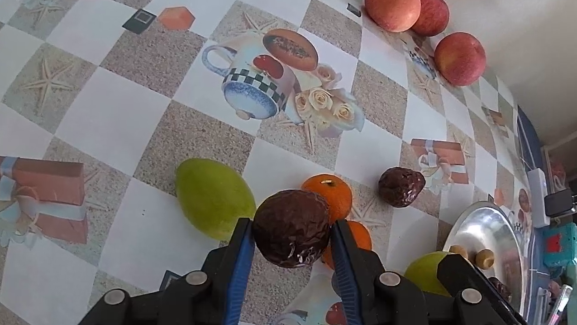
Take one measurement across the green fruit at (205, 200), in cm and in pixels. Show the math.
Real size ≈ 3.8 cm
Edge pixels: (187, 218), (236, 171)
Size in pixels = √((236 − 187)² + (218 − 171)²) = 68 px
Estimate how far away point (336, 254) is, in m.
0.10
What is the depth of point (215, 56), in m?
0.20
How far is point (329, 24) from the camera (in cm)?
26.8
